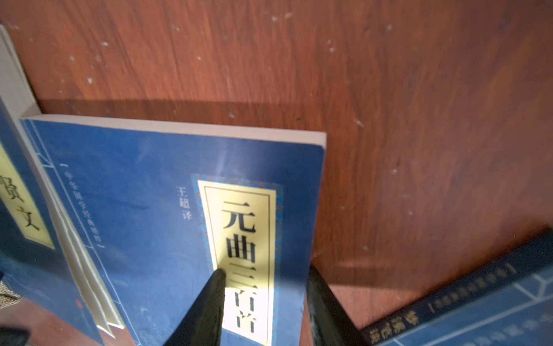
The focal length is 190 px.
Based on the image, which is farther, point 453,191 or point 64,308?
point 64,308

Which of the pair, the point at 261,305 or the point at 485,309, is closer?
the point at 485,309

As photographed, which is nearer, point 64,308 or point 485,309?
point 485,309

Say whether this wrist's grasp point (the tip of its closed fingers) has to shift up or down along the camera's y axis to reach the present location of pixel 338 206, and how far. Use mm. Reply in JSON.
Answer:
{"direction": "up", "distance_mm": 38}

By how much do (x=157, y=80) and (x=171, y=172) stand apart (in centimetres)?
3.3

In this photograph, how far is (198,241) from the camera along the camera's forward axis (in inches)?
3.74

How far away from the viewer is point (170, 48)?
0.210ft

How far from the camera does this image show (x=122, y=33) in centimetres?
6.5

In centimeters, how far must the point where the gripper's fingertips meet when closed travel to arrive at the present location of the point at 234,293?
2.5

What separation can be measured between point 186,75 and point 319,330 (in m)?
0.103

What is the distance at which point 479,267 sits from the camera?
2.87 inches

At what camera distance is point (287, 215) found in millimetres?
78

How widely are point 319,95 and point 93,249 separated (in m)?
0.154

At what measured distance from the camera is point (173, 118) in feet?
0.243

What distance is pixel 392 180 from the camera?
67 mm

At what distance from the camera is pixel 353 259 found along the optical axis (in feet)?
0.276

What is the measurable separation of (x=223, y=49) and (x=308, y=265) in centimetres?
8.4

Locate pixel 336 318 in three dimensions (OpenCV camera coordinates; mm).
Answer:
(22, 45, 64)

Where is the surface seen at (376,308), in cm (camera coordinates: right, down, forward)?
(5.1, 6.1, 9.3)

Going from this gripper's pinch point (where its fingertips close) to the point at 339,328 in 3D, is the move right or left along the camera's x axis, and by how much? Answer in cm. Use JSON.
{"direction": "right", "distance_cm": 2.1}

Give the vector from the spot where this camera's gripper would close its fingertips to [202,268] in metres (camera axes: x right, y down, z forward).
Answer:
(-0.037, -0.003, 0.008)

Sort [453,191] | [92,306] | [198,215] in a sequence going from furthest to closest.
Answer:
1. [92,306]
2. [198,215]
3. [453,191]

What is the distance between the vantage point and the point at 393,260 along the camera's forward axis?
8.0 cm

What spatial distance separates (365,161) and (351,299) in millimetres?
68

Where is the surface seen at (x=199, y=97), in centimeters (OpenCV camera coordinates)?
(-2.5, -2.4, 6.9)

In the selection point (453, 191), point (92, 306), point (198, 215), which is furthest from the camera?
point (92, 306)
